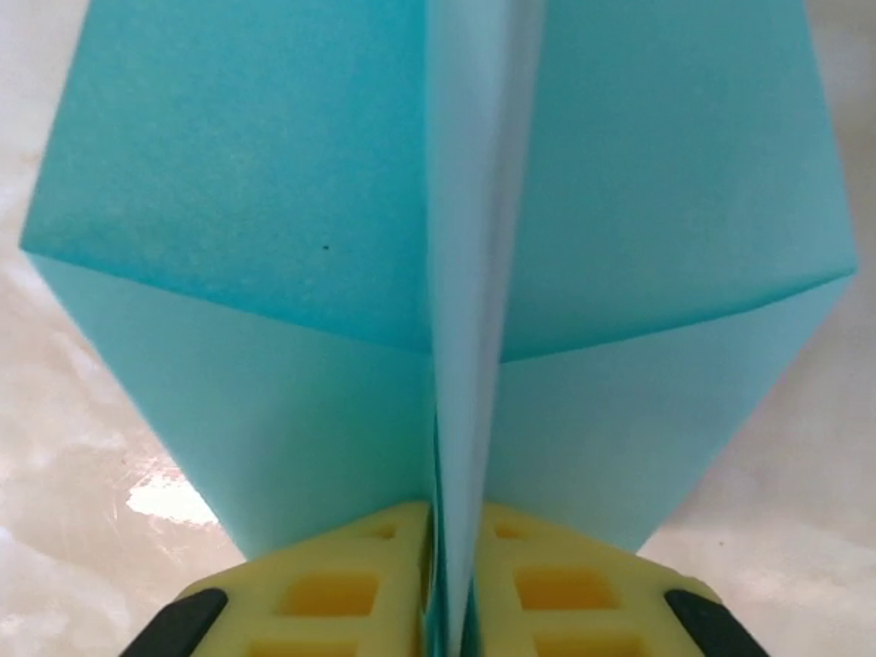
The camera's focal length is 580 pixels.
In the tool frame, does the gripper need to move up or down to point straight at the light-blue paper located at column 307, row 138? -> up
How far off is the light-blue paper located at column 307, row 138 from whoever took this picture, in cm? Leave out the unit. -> 7.5
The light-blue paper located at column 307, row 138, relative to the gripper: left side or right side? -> left
